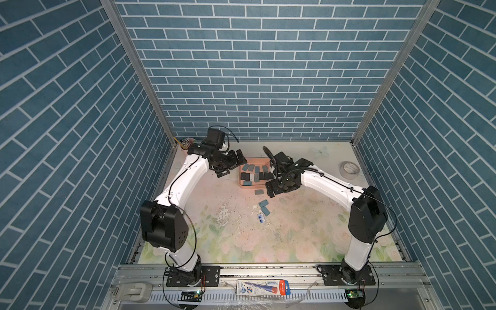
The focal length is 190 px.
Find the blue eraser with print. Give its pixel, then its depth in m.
(263, 203), 0.955 m
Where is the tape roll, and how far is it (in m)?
(350, 167), 1.106 m
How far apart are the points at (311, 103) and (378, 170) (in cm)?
52.3
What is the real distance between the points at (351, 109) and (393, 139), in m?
0.279
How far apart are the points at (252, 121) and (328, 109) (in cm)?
45.1
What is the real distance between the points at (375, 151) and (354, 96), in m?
0.329
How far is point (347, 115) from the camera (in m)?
1.129
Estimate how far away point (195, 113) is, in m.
1.109
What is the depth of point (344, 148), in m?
1.214
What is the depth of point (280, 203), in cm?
96.4
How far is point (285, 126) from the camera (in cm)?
118.7
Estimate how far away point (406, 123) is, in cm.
85.3
